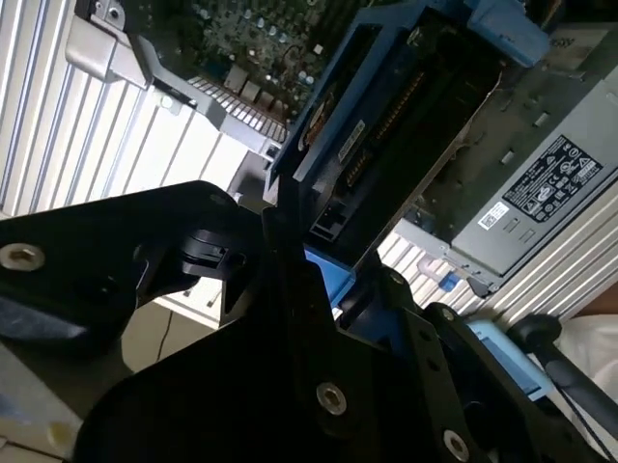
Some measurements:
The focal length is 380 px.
Q1. What depth would a depth sensor at the camera report for the spot at pixel column 366, row 120, in inches? Roughly is fine.
A1. The estimated depth of the spot at pixel column 366, row 120 from the camera is 5 inches.

Q2. Estimate depth: the spot at pixel column 301, row 287. (in inches) Roughly is fine.
A2. The spot at pixel column 301, row 287 appears at a camera distance of 3 inches.

Q3. Let me know the depth of the spot at pixel column 192, row 112. (in inches) Roughly is fine.
A3. The spot at pixel column 192, row 112 lies at roughly 18 inches from the camera.

Q4. What depth does the camera see the spot at pixel column 540, row 152 at, in inches? Roughly is fine.
A4. As far as I can tell, the spot at pixel column 540, row 152 is 12 inches from the camera.

Q5. How far from the camera would you say the spot at pixel column 120, row 309 is, in inches? Roughly is fine.
A5. As far as I can tell, the spot at pixel column 120, row 309 is 3 inches from the camera.

Q6. How far off is the spot at pixel column 540, row 152 from the spot at pixel column 192, row 112, in inches? Roughly is fine.
A6. The distance of the spot at pixel column 192, row 112 from the spot at pixel column 540, row 152 is about 14 inches.

Q7. What is the distance between the camera and the spot at pixel column 486, row 254, in inches? Roughly is fine.
A7. The distance from the camera to the spot at pixel column 486, row 254 is 14 inches.

